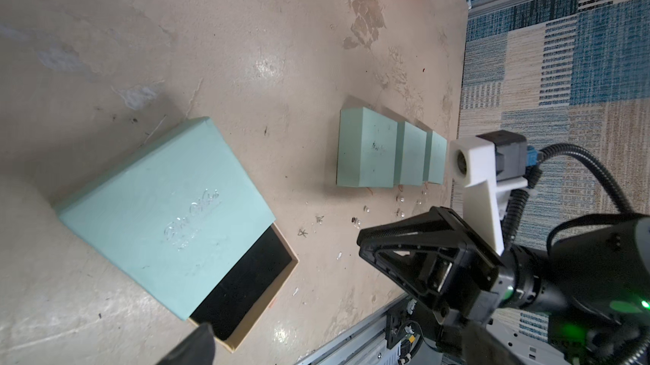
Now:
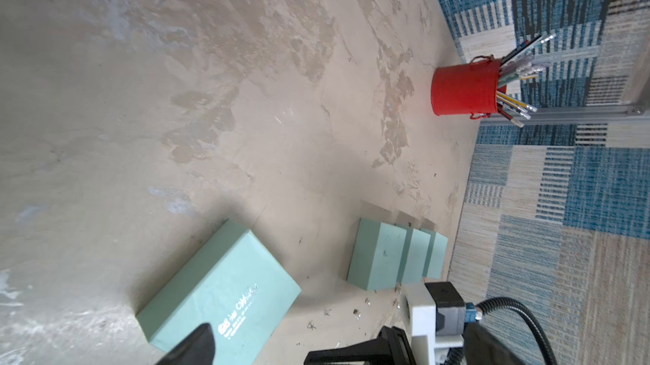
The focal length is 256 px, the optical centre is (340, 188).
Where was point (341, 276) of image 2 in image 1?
[328, 179]
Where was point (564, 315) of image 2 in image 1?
[577, 198]
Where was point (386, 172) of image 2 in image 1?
[363, 57]
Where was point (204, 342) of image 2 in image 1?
on the gripper
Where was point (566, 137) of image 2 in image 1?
[567, 6]
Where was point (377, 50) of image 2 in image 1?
out of view
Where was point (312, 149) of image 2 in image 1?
[255, 9]
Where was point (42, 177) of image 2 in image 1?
out of view
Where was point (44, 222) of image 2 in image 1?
out of view
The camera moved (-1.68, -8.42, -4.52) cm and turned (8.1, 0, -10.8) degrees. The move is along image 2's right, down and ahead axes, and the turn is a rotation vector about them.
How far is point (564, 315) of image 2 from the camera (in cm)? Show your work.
Same point in image 1: (577, 198)
Lens distortion: small, but non-square pixels can throw off triangulation
Estimated depth: about 63.3 cm
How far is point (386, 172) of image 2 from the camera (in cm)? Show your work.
Same point in image 1: (363, 57)
Lens distortion: small, but non-square pixels can throw off triangulation
Estimated depth: about 41.4 cm
